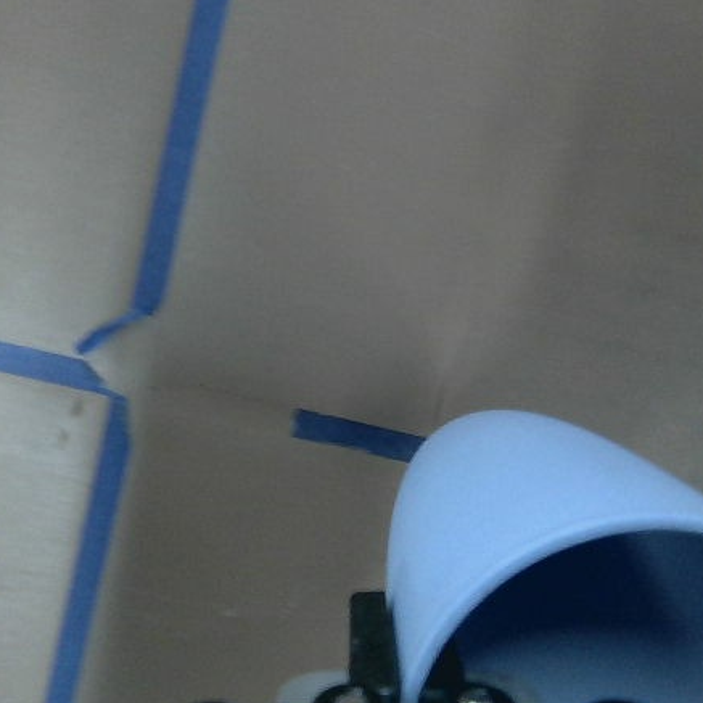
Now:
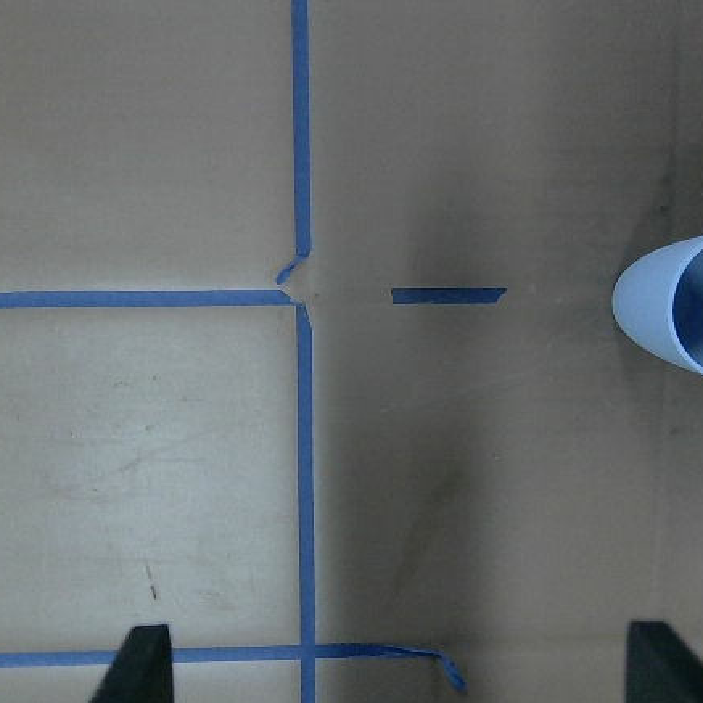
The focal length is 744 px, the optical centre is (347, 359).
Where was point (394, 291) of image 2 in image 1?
[298, 414]
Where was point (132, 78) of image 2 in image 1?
out of view
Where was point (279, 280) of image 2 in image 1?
[89, 346]
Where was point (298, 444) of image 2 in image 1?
[67, 634]
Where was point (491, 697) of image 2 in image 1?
out of view
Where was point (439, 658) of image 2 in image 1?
out of view
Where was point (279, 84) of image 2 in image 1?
out of view
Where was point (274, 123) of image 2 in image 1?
[137, 44]
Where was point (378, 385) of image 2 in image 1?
[232, 566]
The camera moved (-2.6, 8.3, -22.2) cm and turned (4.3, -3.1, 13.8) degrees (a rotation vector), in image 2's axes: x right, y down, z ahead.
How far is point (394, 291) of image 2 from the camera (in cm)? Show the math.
Match in image 1: (298, 414)
Lens distortion: small
Corrected for the turn = (298, 414) rotated by (-4.3, 3.1, -13.8) degrees = (359, 475)
Disparity in y = 475 − 291 = 184 px
Pixels from centre = 475 − 359 = 116 px
Depth = (focal length × move down − pixels from centre × move ahead) / disparity = (744 × 8.3 − 116 × (-22.2)) / 184 = (6175.2 − (-2575.2)) / 184 = 8750.4 / 184 = 47.6 cm
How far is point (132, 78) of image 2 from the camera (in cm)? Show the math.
Match in image 1: out of view, so can't triangulate
Depth ≈ 45.5 cm
